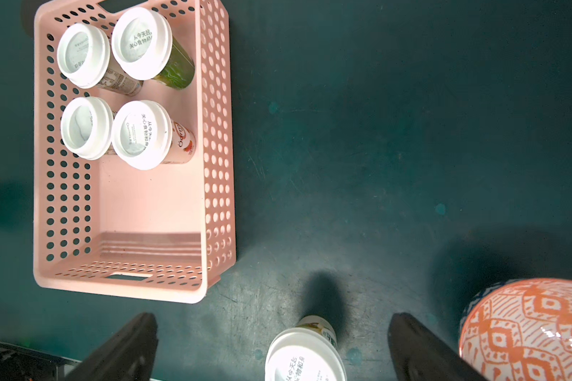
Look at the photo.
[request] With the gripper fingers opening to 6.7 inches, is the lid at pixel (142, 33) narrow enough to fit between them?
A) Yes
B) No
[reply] A
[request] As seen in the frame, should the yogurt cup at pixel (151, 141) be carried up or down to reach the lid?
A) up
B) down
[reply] A
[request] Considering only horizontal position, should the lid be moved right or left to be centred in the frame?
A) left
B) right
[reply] B
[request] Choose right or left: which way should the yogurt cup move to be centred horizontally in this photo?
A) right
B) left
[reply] A
